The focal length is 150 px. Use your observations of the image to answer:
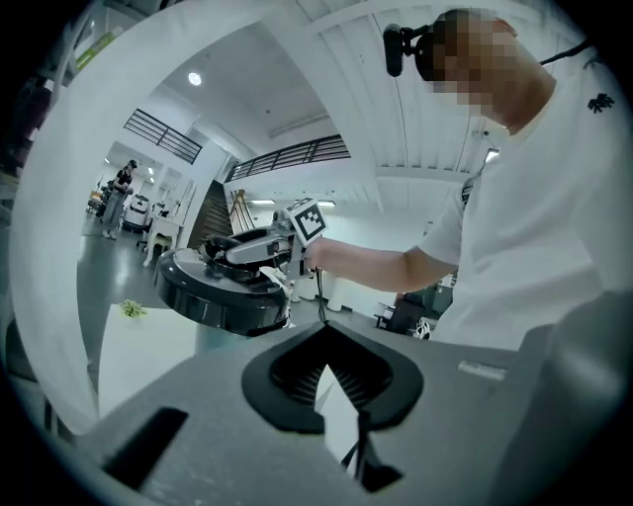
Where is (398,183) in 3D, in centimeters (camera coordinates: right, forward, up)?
(140.1, 238.9, 123.5)

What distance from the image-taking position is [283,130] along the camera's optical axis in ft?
15.196

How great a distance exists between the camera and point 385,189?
2.700 meters

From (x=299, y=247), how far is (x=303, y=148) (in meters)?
4.162

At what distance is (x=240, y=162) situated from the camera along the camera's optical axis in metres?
5.256

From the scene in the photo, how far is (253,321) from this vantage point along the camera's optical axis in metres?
0.196

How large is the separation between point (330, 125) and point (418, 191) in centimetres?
330.4

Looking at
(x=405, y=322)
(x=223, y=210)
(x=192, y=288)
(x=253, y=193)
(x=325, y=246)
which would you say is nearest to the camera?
(x=192, y=288)

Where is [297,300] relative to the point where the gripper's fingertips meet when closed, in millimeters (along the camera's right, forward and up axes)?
(-493, 2898, -982)

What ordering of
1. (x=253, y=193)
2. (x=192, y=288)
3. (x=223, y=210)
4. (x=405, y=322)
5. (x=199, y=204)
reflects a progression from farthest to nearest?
(x=253, y=193) > (x=223, y=210) > (x=405, y=322) > (x=199, y=204) > (x=192, y=288)

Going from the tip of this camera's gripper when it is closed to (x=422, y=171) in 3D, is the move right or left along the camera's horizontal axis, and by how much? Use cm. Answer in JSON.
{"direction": "right", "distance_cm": 151.4}

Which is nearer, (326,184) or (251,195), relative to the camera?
(326,184)

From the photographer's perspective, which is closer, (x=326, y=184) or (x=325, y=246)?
(x=325, y=246)

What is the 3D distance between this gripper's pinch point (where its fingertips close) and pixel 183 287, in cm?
18.2

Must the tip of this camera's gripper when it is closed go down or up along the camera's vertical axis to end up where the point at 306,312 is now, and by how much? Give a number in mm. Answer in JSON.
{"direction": "down", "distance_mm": 1021}

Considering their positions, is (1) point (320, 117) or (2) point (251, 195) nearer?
(1) point (320, 117)

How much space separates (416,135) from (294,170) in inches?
102.36

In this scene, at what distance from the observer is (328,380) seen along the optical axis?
44.1 cm

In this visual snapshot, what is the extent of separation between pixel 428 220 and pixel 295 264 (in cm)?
414.2

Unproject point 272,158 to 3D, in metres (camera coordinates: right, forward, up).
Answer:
(-1.452, 3.984, 2.818)

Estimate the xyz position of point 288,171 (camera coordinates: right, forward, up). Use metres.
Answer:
(-0.772, 3.294, 1.925)

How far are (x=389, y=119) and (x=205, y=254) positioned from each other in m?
2.148

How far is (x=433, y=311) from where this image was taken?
4.158 metres

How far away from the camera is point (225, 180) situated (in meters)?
5.099

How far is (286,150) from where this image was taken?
376.5cm

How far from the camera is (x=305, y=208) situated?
25.1 centimetres

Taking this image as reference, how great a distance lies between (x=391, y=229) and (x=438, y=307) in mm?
3507
